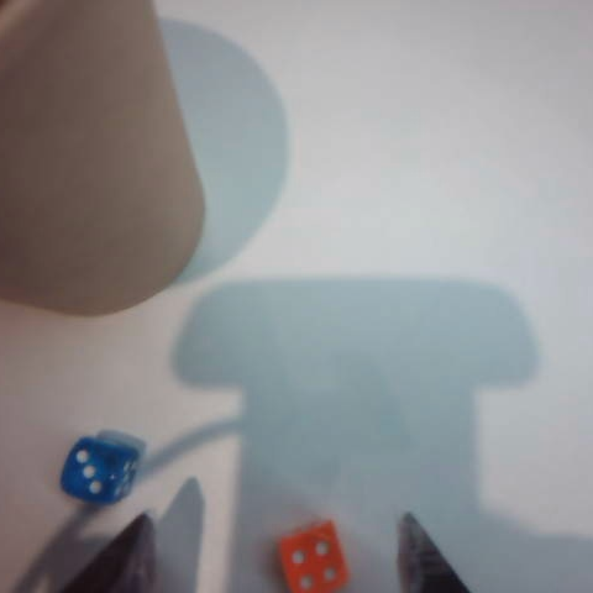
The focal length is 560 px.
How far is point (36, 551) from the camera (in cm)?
12.5
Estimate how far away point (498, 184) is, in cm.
14.6
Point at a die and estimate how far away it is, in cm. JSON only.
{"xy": [313, 559], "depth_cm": 11.5}
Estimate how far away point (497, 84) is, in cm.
15.3
